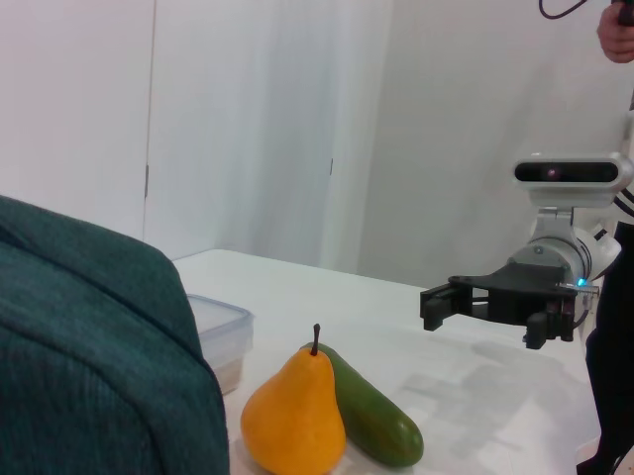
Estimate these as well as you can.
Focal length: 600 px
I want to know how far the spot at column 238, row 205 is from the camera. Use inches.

40.6 in

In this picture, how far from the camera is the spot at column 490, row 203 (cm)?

161.3 cm

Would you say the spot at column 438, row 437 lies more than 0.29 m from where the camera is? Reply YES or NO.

YES

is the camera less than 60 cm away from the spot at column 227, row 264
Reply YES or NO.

NO

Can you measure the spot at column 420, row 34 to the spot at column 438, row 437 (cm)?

130.4 cm

